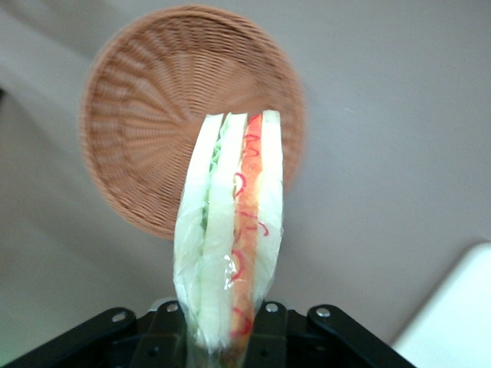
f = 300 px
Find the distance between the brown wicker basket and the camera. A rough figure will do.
0.42 m

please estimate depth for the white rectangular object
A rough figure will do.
0.41 m

